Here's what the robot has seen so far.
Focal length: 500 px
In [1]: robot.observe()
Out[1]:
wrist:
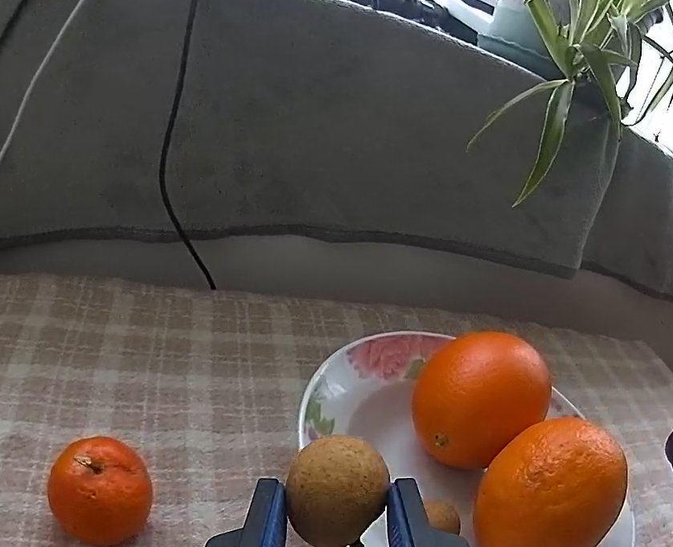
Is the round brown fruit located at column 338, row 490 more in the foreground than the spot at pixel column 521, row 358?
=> yes
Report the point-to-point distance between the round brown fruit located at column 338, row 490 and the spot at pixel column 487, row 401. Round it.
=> The distance is about 12 centimeters.
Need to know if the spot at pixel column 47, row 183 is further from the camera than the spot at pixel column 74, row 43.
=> yes
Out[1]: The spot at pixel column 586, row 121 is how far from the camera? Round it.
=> Depth: 35 centimeters.
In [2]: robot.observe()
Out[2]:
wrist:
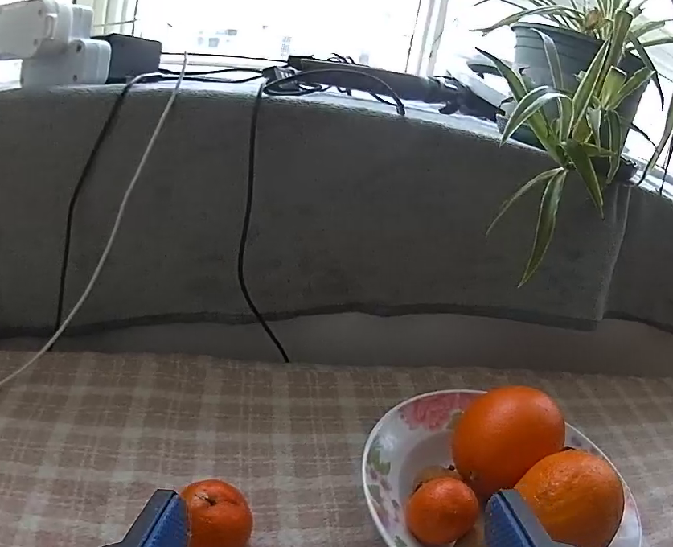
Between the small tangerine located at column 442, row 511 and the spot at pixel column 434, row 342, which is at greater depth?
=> The spot at pixel column 434, row 342, I'd say.
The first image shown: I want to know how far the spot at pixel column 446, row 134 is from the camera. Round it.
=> It's 34 centimeters away.
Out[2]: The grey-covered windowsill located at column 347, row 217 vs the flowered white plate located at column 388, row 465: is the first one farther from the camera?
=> yes
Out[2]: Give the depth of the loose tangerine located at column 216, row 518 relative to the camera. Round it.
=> The camera is 21 centimeters from the loose tangerine located at column 216, row 518.
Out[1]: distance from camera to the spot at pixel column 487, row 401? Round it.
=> About 21 centimeters.
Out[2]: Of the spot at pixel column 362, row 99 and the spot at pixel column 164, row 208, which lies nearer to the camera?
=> The spot at pixel column 164, row 208 is in front.
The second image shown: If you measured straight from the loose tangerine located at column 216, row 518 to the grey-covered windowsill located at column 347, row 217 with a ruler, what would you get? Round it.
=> Around 25 centimeters, point to point.
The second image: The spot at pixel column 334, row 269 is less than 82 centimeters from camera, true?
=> yes
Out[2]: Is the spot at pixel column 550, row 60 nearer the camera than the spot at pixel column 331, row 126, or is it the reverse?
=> The spot at pixel column 550, row 60 is nearer the lens.
